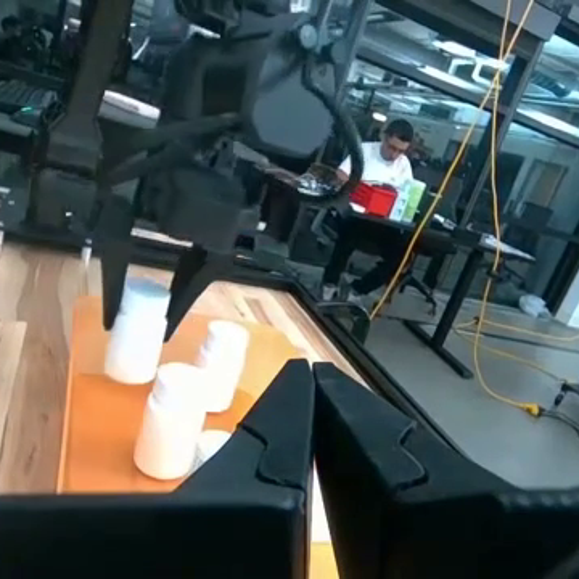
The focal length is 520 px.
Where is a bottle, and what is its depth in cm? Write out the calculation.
Location: (135, 336)
Opposite edges: (128, 383), (147, 281)
Size in pixels = √((147 − 128)² + (383 − 281)²) = 104 px
True size ≈ 8.1 cm
Depth = focal length × true size / size in pixels = 520 × 8.1 / 104 = 40.5 cm
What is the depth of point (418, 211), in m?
3.024
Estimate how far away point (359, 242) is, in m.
2.951
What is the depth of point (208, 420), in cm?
43.5
